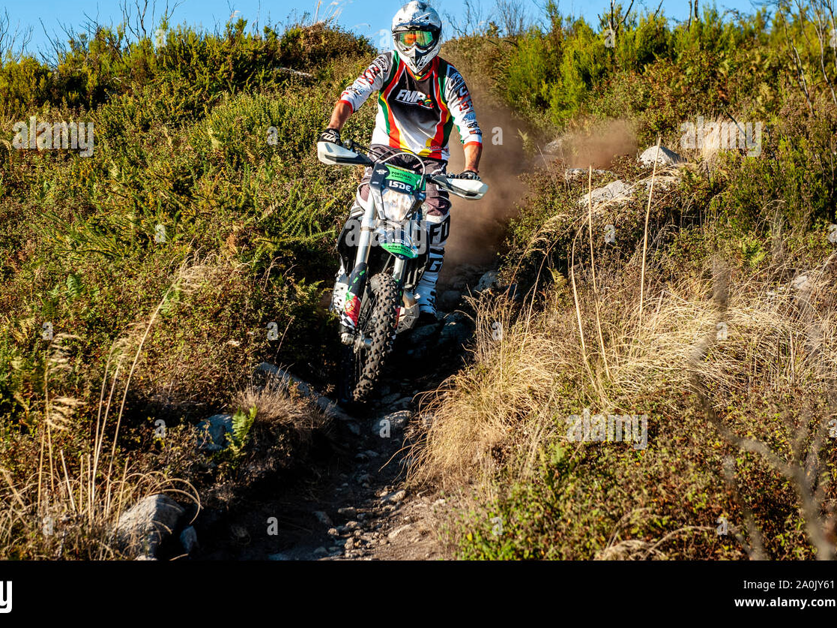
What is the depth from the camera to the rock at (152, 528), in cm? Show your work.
Edge pixels: (168, 496), (124, 552)
True span across the line of sight ≈ 33.1 cm
Span in the image = √((168 − 124)² + (552 − 496)²) = 71 px
Focal length ≈ 700 px
Depth = focal length × true span ÷ span in the image = 700 × 33.1 ÷ 71 = 326.3 cm
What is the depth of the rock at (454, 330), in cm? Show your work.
Edge pixels: (441, 328), (474, 328)
True span across the line of sight ≈ 30.3 cm
Span in the image = 474 − 441 = 33 px
Depth = focal length × true span ÷ span in the image = 700 × 30.3 ÷ 33 = 642.7 cm
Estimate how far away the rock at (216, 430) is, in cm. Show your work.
Edge pixels: (214, 415), (214, 450)
True span across the line of sight ≈ 20.9 cm
Span in the image = 450 − 415 = 35 px
Depth = focal length × true span ÷ span in the image = 700 × 20.9 ÷ 35 = 418.0 cm
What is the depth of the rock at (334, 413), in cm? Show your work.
Edge pixels: (316, 398), (359, 432)
True span across the line of sight ≈ 39.3 cm
Span in the image = √((359 − 316)² + (432 − 398)²) = 55 px
Depth = focal length × true span ÷ span in the image = 700 × 39.3 ÷ 55 = 500.2 cm
